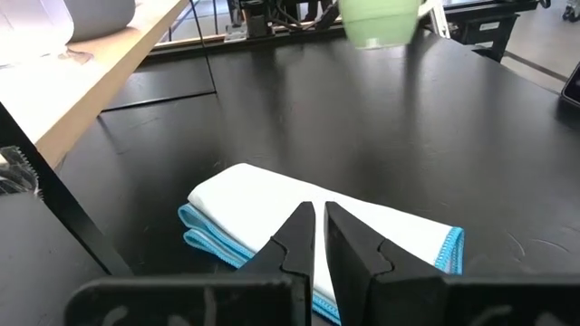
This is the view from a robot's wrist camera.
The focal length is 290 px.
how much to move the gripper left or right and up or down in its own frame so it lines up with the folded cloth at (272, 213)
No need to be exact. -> Left by 3 centimeters and down by 6 centimeters.
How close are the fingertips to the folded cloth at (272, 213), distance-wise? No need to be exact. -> 14 centimeters.
